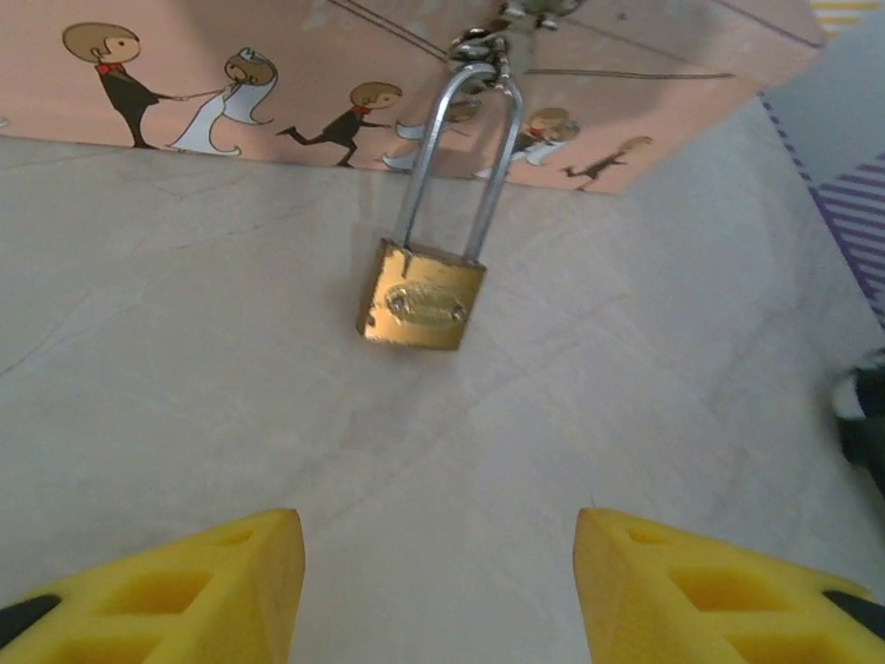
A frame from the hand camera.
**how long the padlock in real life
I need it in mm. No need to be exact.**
73 millimetres

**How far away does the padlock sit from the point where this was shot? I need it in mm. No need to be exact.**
142 millimetres

